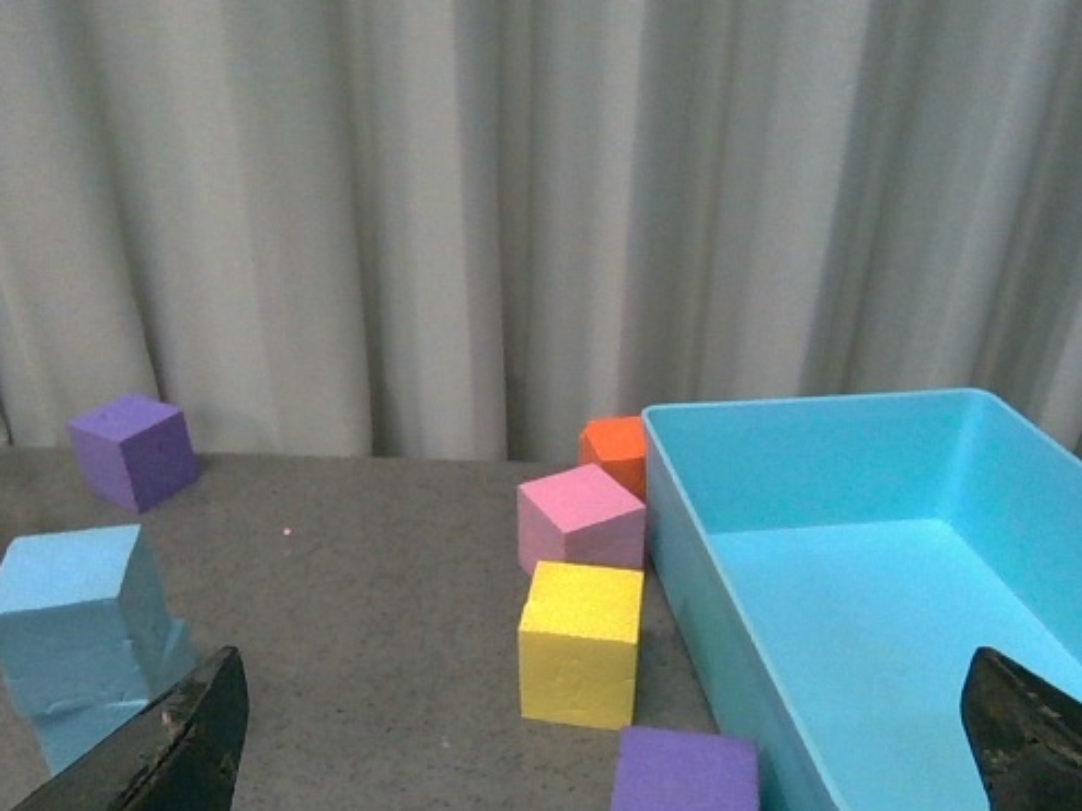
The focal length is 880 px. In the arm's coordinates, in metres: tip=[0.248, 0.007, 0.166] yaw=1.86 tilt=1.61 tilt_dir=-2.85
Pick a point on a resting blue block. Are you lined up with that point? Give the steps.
Resting blue block: pixel (79, 627)
Where the gripper would land if lowered straight down: below the image
Error right in the image ≈ -0.200 m
Error up in the image ≈ 0.218 m
Image right, in the arm's axes = (cos(yaw), sin(yaw)) = (cos(1.86), sin(1.86)) = (-0.285, 0.958)
Image up, in the arm's axes = (-sin(yaw), cos(yaw)) = (-0.958, -0.285)
Move = error right × image right + error up × image up = -0.200 × (-0.285, 0.958) + 0.218 × (-0.958, -0.285) = (-0.152, -0.254) m
Goal = tip + move = (0.248, 0.007) + (-0.152, -0.254) = (0.096, -0.247) m
Distance to move = √((-0.152)² + (-0.254)²) = 0.296 m
Lined up (within 0.02 m)? 0.296 ≥ 0.02, so no
